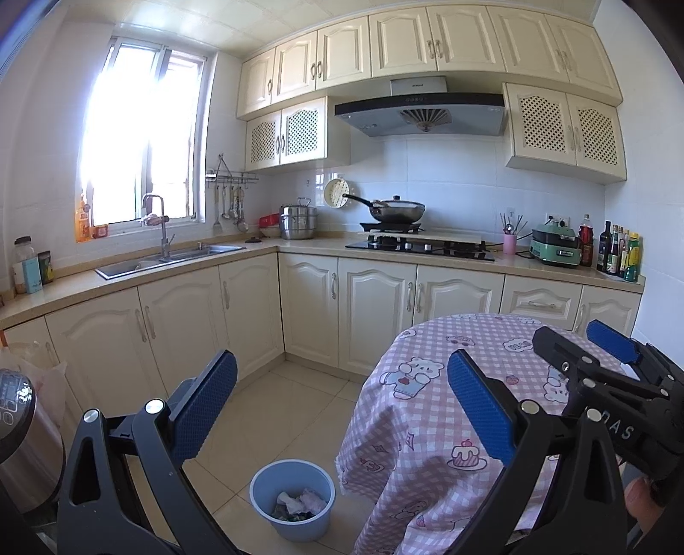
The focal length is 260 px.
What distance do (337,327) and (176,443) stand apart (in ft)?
4.60

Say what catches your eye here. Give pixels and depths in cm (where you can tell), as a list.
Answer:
- steel appliance (22, 448)
- hob (419, 248): 127.2 cm
- blue bin (292, 498): 64.9 cm
- sink (171, 261)

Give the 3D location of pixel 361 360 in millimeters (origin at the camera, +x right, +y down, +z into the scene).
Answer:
(110, 462, 1423)

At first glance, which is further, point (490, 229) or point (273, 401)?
point (490, 229)

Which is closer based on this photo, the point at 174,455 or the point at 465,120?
the point at 174,455

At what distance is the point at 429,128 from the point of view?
1313 mm

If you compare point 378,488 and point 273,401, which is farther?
point 273,401

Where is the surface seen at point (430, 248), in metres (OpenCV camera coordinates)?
(0.427, -0.144, 1.216)

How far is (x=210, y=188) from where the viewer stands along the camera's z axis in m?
1.62

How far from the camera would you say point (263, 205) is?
2.07 metres

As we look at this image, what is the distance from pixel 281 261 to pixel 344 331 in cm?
54.3

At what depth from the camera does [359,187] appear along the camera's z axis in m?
1.80

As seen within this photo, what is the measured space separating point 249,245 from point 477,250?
1.31 m

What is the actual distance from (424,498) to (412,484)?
0.05m

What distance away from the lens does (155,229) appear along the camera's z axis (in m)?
1.29

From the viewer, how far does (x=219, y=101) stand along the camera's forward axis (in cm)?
149.6

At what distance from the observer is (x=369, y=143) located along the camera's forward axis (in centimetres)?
169.7

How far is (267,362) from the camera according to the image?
60.37 inches
